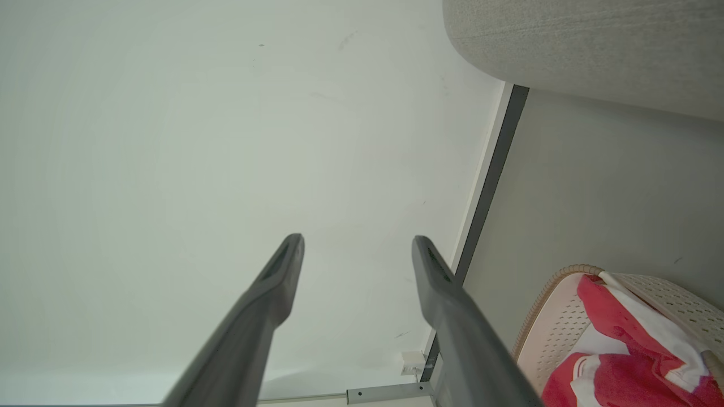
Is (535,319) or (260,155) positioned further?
(260,155)

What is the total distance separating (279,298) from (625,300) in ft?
1.233

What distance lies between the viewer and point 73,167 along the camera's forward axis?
579mm

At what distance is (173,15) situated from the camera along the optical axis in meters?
0.478

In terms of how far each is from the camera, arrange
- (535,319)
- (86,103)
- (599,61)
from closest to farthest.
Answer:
1. (599,61)
2. (535,319)
3. (86,103)

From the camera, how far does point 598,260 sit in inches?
18.57

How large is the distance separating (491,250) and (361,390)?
25.70 inches

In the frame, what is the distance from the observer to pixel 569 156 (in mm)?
529

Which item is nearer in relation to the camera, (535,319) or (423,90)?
(535,319)

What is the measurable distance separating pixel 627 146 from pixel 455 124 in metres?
0.323

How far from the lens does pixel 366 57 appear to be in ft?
1.820

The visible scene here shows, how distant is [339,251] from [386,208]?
0.615 feet

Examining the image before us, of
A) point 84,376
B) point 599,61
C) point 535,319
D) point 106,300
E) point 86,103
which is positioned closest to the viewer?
point 599,61

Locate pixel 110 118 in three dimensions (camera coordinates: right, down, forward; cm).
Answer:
(-51.5, -21.9, 54.5)

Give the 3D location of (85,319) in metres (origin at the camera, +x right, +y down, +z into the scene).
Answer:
(-0.839, 0.289, 0.800)

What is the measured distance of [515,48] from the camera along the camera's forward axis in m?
0.244

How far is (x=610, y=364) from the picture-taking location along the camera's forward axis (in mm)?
378

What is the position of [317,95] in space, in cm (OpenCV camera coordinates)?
(-9.3, -27.3, 58.0)

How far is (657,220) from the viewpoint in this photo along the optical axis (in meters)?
0.381

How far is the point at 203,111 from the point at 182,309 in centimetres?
60.0

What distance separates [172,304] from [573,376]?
3.224 ft

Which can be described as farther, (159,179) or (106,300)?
(106,300)

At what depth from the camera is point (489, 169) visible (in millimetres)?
701
